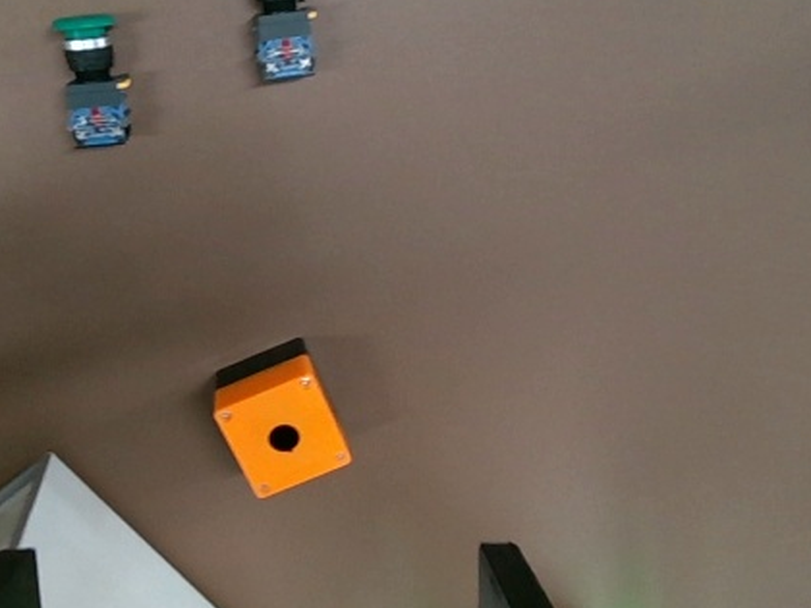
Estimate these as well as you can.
How far am I from the orange box at 277,419, measured at the fingertips? Report lengths in cm. Format: JSON -> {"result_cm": 35}
